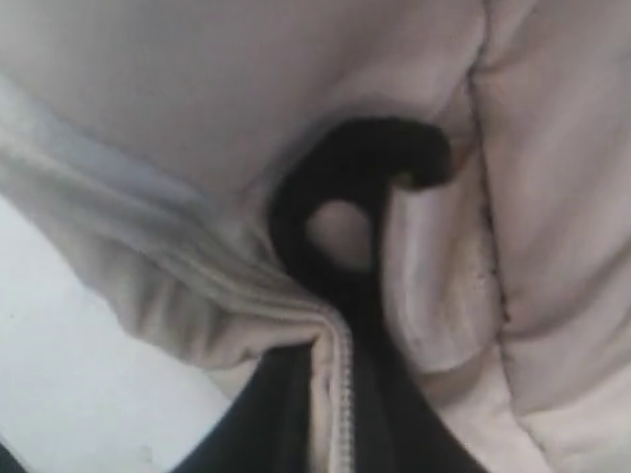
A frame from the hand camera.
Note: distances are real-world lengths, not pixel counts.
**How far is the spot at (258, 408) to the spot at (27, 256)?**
0.113 meters

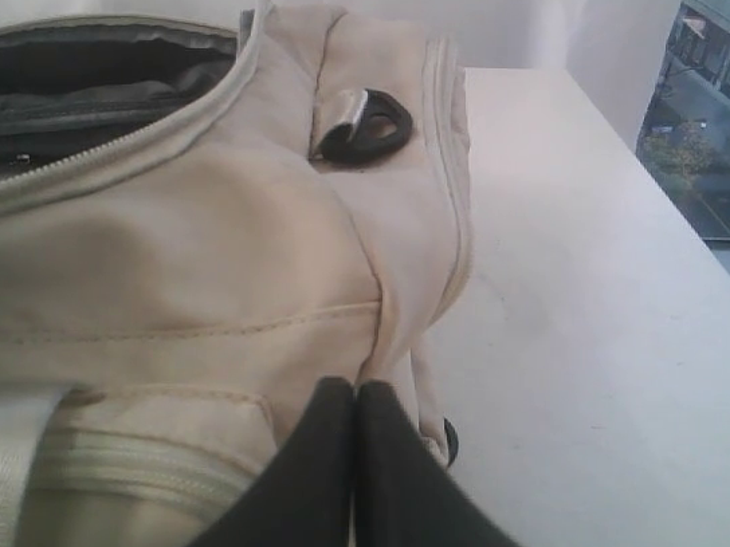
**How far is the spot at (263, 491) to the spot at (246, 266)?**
0.092 meters

